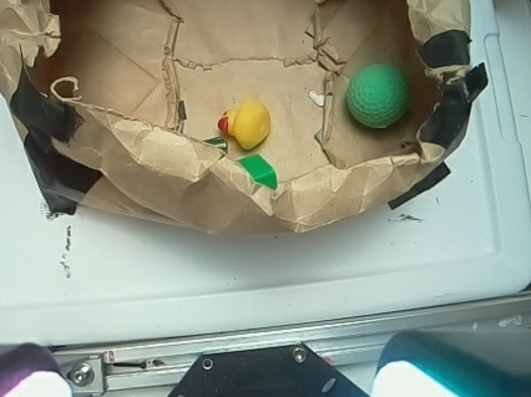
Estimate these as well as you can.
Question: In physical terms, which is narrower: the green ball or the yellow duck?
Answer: yellow duck

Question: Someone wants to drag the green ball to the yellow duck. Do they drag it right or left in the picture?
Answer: left

